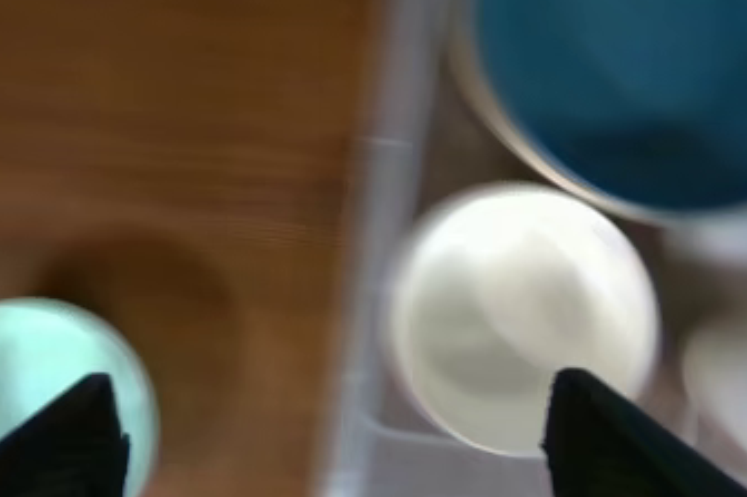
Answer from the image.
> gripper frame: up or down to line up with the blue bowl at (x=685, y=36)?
down
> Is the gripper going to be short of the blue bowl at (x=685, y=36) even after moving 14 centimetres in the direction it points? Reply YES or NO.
YES
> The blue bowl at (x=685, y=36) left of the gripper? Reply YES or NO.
NO
